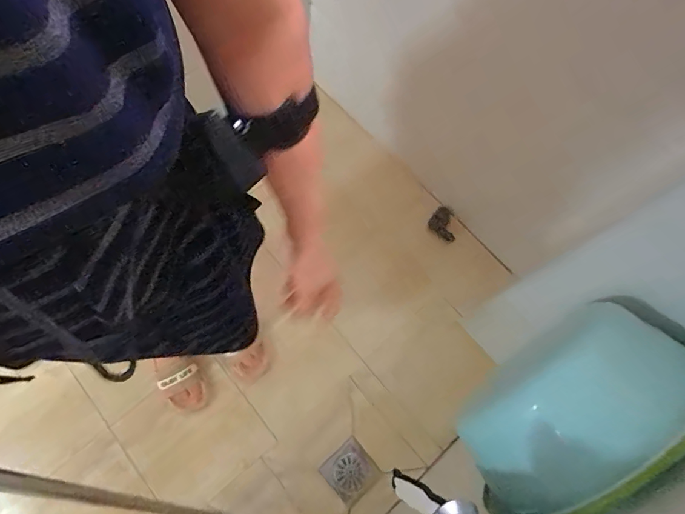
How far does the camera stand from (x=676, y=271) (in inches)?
29.77

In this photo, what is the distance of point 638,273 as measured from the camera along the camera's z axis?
842mm

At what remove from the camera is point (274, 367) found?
1.146 metres

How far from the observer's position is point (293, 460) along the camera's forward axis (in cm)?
107.3

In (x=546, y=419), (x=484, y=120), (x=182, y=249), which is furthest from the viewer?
(x=484, y=120)

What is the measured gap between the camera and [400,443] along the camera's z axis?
43.23 inches

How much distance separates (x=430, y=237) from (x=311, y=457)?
2.298ft

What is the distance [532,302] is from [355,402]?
528mm

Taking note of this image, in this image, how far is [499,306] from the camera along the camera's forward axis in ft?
3.860

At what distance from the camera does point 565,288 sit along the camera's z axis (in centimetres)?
102.8

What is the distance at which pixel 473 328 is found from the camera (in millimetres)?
1200

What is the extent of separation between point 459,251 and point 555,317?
0.320m

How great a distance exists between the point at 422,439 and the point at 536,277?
1.671 ft

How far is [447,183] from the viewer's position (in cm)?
127.7

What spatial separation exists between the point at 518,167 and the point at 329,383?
2.451 ft

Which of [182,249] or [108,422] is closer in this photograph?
[182,249]

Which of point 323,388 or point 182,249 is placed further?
point 323,388

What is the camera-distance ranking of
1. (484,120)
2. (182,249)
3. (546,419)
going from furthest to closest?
(484,120), (546,419), (182,249)

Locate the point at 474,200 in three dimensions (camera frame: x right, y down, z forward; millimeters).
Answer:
(380, -162, 1245)

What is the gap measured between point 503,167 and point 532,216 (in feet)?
0.490

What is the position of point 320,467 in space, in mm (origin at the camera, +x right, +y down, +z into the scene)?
(-59, 538, 1074)

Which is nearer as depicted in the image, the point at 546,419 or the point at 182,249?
the point at 182,249

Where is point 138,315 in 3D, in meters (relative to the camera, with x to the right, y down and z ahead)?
(-0.202, 0.058, 0.406)
